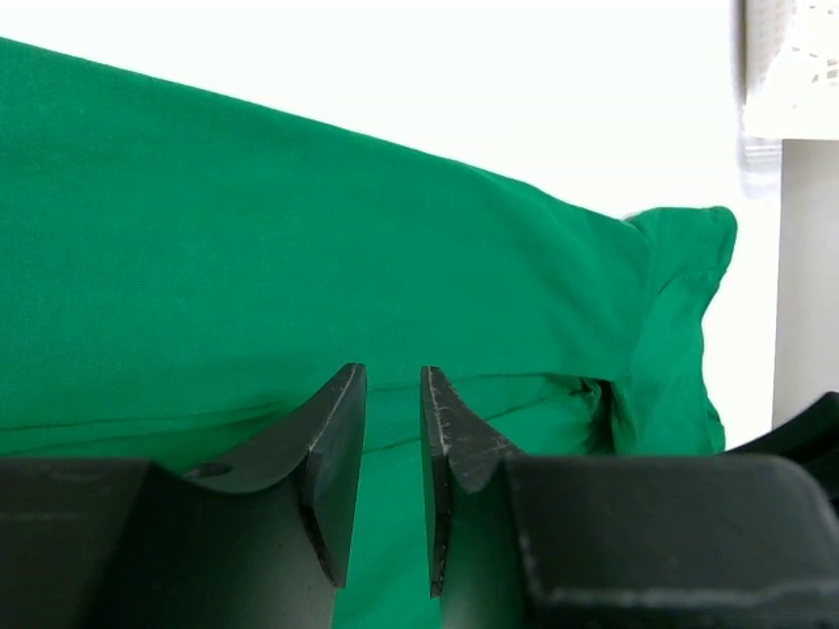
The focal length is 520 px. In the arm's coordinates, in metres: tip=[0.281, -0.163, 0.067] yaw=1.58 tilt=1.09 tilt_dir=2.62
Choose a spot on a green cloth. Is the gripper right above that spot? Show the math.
Green cloth: pixel (207, 249)
Spot straight below the gripper: (295, 363)
Offset right in the picture ~ -0.033 m
Offset up in the picture ~ 0.038 m
Picture right, in the arm's axes = (cos(yaw), sin(yaw)) = (cos(1.58), sin(1.58)) = (-0.009, 1.000)
Picture up, in the arm's axes = (-sin(yaw), cos(yaw)) = (-1.000, -0.009)
Move = offset right * picture right + offset up * picture up = -0.033 * (-0.009, 1.000) + 0.038 * (-1.000, -0.009) = (-0.038, -0.033) m
Goal = tip + move = (0.281, -0.163) + (-0.038, -0.033) = (0.243, -0.196) m
Distance to move = sqrt((-0.038)**2 + (-0.033)**2) = 0.050 m
Lined up (within 0.02 m)? 0.050 >= 0.02, so no
